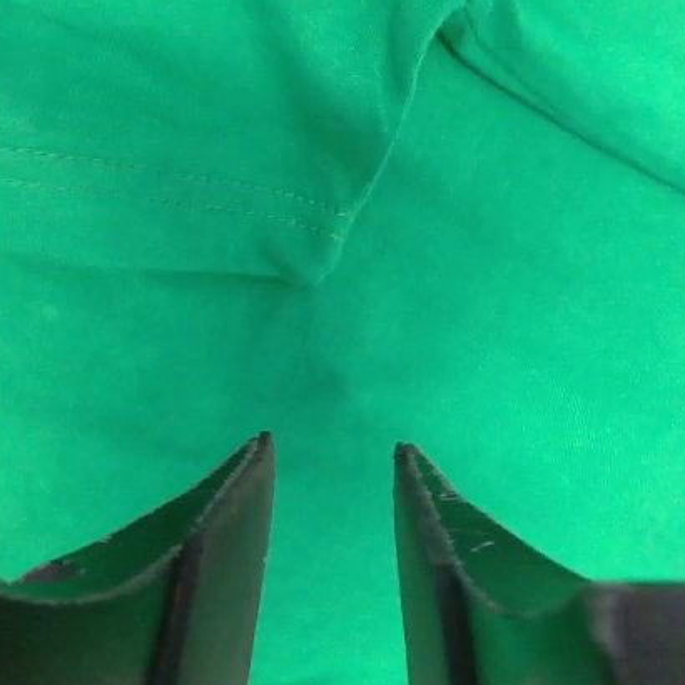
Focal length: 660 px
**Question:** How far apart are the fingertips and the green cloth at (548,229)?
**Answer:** 10.1 centimetres

